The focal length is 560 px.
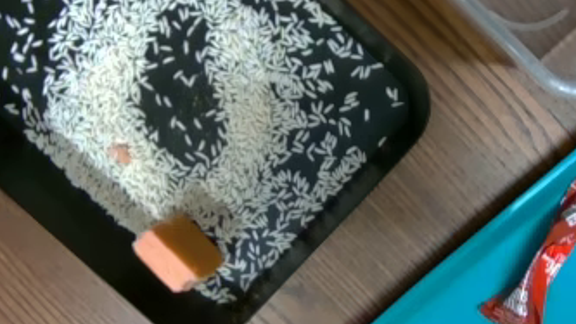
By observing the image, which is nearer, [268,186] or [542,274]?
[542,274]

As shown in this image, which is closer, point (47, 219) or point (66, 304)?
point (47, 219)

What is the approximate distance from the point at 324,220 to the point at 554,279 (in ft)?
0.423

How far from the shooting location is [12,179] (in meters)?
0.320

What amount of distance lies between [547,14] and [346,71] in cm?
10.4

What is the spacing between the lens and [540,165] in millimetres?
284

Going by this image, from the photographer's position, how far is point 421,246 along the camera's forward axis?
0.995 feet

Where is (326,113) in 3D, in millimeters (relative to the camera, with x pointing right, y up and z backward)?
(21, 25, -302)

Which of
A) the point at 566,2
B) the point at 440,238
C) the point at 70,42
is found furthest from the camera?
the point at 70,42

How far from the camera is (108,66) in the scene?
324 mm

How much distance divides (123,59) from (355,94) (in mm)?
128

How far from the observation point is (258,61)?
30.5 centimetres

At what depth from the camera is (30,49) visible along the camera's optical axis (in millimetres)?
333

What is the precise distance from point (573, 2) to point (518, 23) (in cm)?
2.8

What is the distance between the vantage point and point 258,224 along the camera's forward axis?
0.318 m

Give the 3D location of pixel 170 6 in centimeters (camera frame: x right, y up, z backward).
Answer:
(-6.1, 8.1, -31.2)

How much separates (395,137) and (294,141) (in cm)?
5.4

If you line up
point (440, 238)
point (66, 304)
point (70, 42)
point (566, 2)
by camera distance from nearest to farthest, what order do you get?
point (566, 2) < point (440, 238) < point (70, 42) < point (66, 304)

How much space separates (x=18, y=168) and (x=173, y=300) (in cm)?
11.4

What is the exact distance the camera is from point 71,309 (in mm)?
355

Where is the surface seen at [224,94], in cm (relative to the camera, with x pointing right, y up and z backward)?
(-3.4, 3.6, -31.2)

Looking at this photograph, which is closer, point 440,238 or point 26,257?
point 440,238

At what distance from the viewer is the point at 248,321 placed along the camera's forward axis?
30.0 cm
